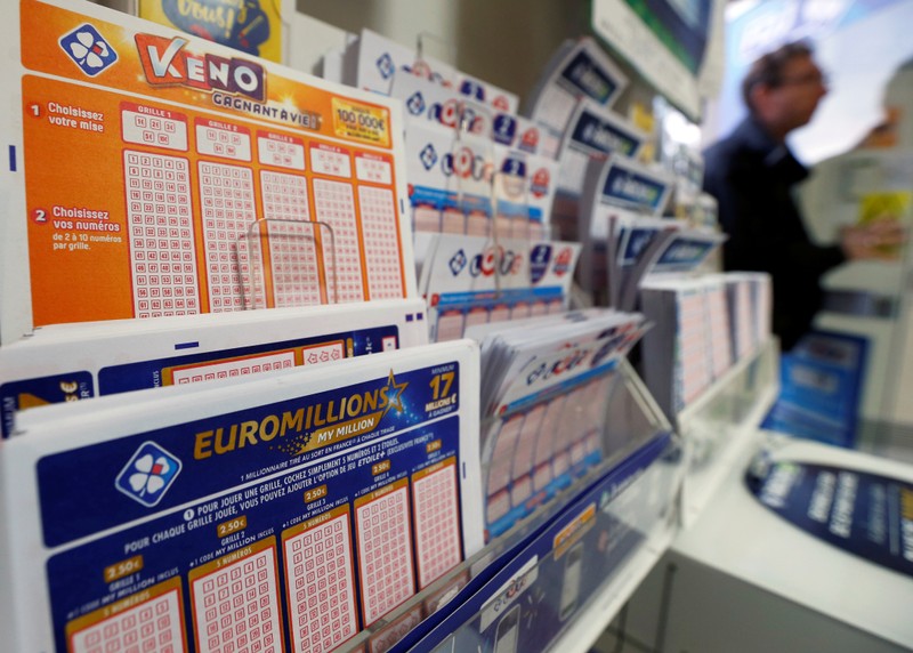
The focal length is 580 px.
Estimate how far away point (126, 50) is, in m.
0.288
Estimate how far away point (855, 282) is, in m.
1.593
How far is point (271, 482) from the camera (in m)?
0.262
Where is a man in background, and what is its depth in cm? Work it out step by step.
Location: (770, 191)
Edges: (761, 58), (800, 337)
Size in pixels = sqrt((800 - 761)^2 + (337 - 58)^2) = 282 px
True size: about 78.0 cm
Depth = focal length * true size / size in pixels = 580 * 78.0 / 282 = 160.4 cm
